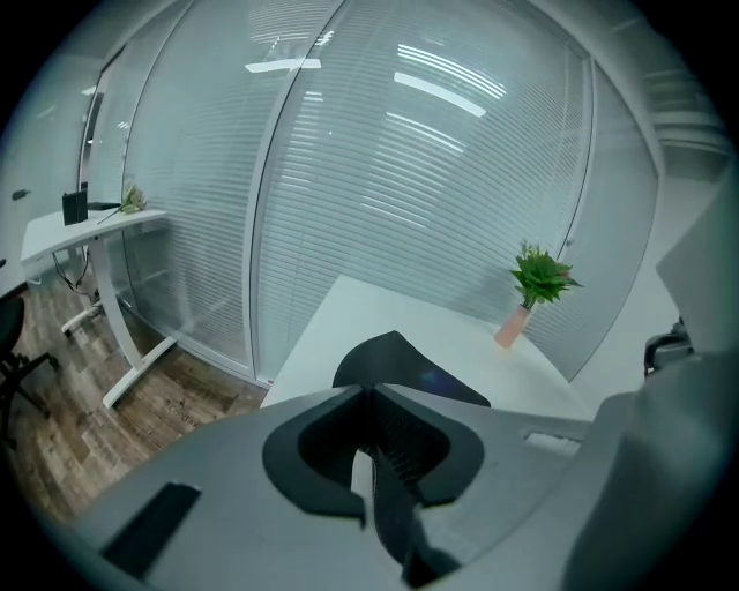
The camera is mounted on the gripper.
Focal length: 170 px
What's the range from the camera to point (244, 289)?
It's about 57.7 centimeters away.

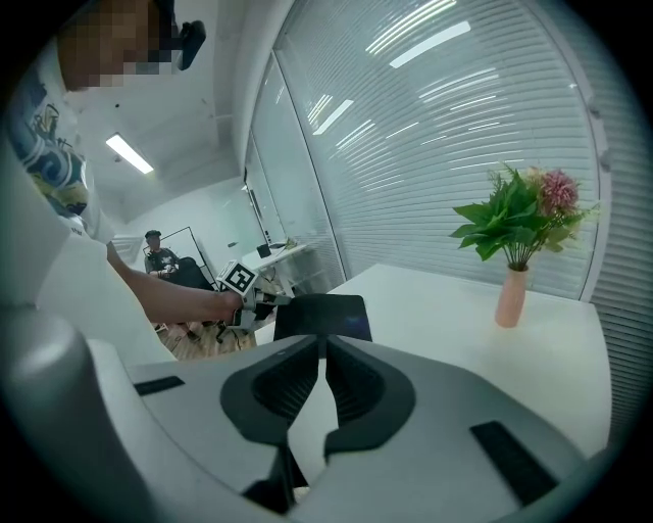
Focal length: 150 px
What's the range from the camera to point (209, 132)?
It's about 236.2 centimeters away.

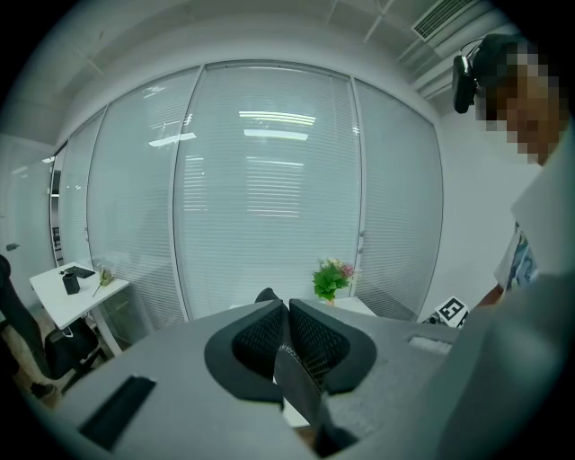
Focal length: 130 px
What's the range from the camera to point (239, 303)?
It's about 75.1 centimeters away.

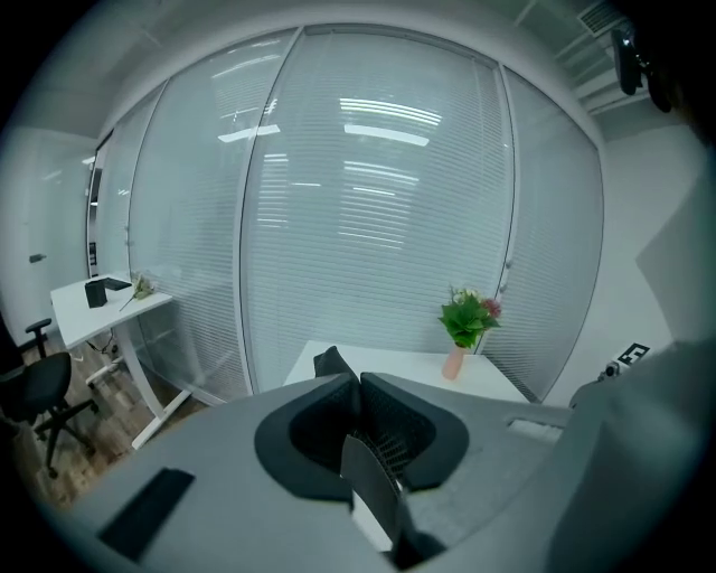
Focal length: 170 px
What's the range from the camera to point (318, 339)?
It's about 69.6 centimeters away.

